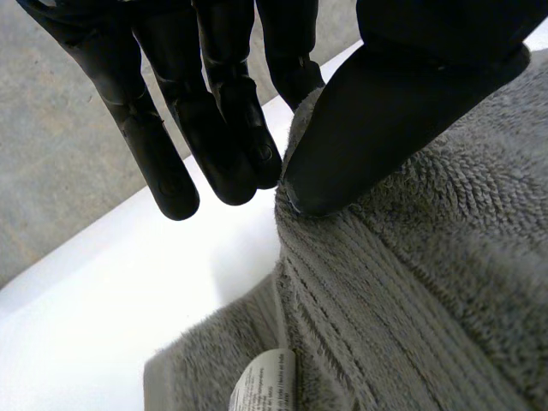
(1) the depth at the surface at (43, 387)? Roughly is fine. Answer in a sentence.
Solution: The surface at (43, 387) lies at roughly 26 cm from the camera.
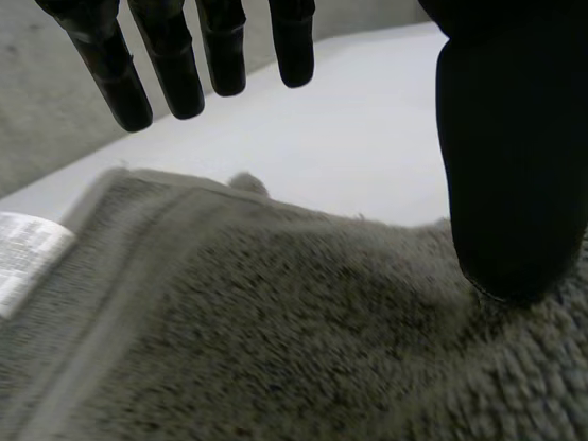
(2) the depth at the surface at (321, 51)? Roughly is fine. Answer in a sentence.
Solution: The surface at (321, 51) lies at roughly 76 cm from the camera.
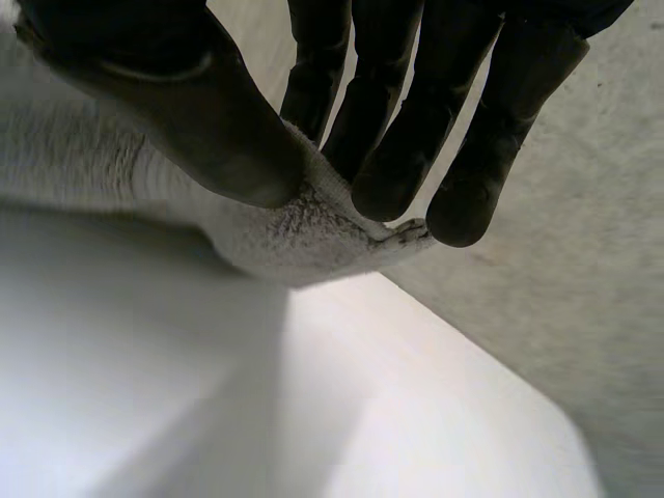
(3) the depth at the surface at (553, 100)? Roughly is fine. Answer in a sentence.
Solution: The surface at (553, 100) lies at roughly 52 cm from the camera.
